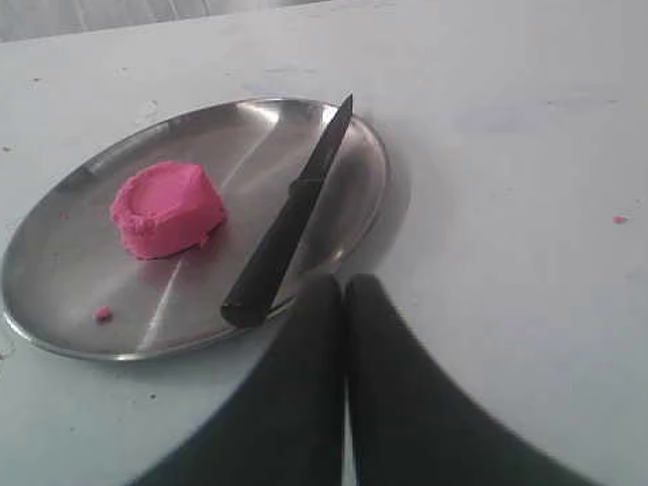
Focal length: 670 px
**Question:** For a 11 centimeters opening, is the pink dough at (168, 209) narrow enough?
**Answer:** yes

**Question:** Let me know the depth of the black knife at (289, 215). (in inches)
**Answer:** 15.4 inches

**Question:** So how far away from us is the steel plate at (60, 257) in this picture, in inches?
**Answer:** 18.1 inches

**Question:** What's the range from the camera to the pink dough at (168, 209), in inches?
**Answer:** 16.7 inches

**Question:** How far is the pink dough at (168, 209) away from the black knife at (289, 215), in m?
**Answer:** 0.085 meters

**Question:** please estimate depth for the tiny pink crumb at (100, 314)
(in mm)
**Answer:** 396 millimeters

